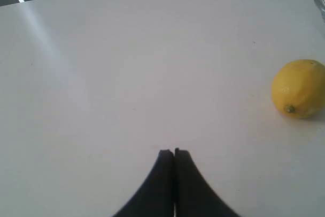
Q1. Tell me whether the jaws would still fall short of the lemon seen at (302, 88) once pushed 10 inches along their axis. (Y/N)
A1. N

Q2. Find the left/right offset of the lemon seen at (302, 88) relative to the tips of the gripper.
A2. 12.1 centimeters right or so.

